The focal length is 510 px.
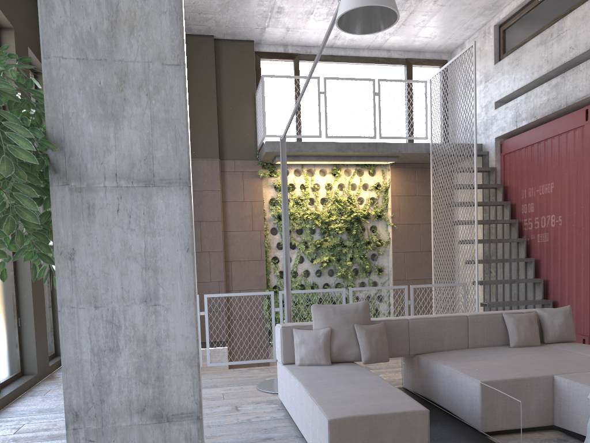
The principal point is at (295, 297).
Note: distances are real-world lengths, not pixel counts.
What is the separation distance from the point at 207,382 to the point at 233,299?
2.85 m

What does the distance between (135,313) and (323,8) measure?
7423 mm

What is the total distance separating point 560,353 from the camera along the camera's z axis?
14.9 feet

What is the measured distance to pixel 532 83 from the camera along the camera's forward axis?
7.24 meters

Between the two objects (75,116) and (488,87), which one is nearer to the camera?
(75,116)

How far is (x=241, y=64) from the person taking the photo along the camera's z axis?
333 inches

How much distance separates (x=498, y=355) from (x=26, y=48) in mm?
6675

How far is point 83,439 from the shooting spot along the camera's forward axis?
1.54 metres

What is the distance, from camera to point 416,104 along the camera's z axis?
9242 mm

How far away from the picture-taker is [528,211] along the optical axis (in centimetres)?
754

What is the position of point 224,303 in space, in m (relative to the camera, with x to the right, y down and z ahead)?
(-1.19, 0.10, 8.51)

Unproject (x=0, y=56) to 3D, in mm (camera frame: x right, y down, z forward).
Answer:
(-906, -741, 1557)

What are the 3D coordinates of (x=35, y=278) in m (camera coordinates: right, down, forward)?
(-0.80, -0.06, 1.56)

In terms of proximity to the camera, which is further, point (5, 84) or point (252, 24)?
point (252, 24)

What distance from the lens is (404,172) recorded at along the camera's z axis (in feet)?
29.7

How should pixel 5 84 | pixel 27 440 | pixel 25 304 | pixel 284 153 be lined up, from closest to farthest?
pixel 5 84 → pixel 27 440 → pixel 284 153 → pixel 25 304

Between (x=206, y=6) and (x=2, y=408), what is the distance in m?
6.01

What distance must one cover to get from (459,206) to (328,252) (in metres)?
2.47

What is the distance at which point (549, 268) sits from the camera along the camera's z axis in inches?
281

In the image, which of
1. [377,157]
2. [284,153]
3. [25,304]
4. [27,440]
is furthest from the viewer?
[377,157]

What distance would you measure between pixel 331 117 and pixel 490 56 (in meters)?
2.72

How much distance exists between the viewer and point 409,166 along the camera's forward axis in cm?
906
